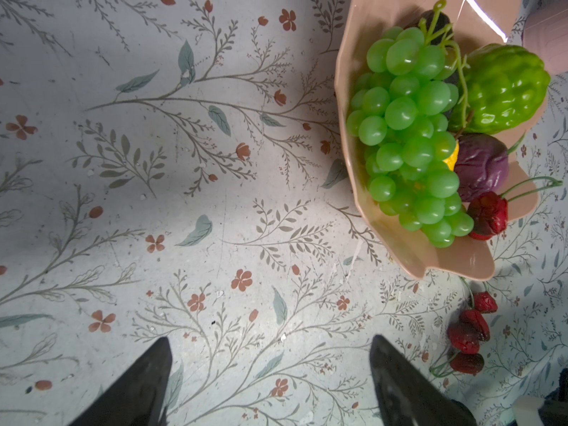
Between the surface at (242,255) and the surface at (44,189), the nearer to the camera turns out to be the surface at (44,189).
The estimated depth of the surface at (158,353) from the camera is 3.2 inches.
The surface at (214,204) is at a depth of 6.9 inches.
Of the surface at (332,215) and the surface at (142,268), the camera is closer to the surface at (142,268).
